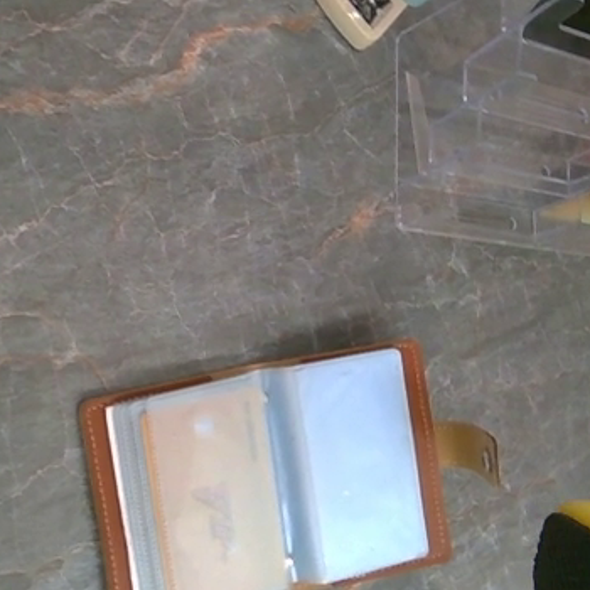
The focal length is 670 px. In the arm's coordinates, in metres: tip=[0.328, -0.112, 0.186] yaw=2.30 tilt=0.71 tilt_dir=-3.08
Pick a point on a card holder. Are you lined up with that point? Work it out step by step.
Card holder: at (118, 422)
Going straight down, the gripper lands at: (1, 414)
Error right in the image: about 0.043 m
Error up in the image: about -0.005 m
Image right, in the arm's axes = (cos(yaw), sin(yaw)) = (cos(2.30), sin(2.30)) = (-0.666, 0.746)
Image up, in the arm's axes = (-sin(yaw), cos(yaw)) = (-0.746, -0.666)
Move = error right * image right + error up * image up = 0.043 * (-0.666, 0.746) + (-0.005) * (-0.746, -0.666) = (-0.025, 0.035) m
Goal = tip + move = (0.328, -0.112) + (-0.025, 0.035) = (0.303, -0.077) m
Distance to move = sqrt((-0.025)^2 + 0.035^2) = 0.043 m
Lined up (within 0.02 m)? 0.043 >= 0.02, so no
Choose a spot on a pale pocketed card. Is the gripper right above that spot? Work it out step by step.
Pale pocketed card: at (208, 442)
Going straight down, the gripper lands at: (1, 414)
Error right in the image: about 0.079 m
Error up in the image: about -0.015 m
Image right, in the arm's axes = (cos(yaw), sin(yaw)) = (cos(2.30), sin(2.30)) = (-0.666, 0.746)
Image up, in the arm's axes = (-sin(yaw), cos(yaw)) = (-0.746, -0.666)
Move = error right * image right + error up * image up = 0.079 * (-0.666, 0.746) + (-0.015) * (-0.746, -0.666) = (-0.041, 0.069) m
Goal = tip + move = (0.328, -0.112) + (-0.041, 0.069) = (0.287, -0.043) m
Distance to move = sqrt((-0.041)^2 + 0.069^2) = 0.080 m
Lined up (within 0.02 m)? 0.080 >= 0.02, so no
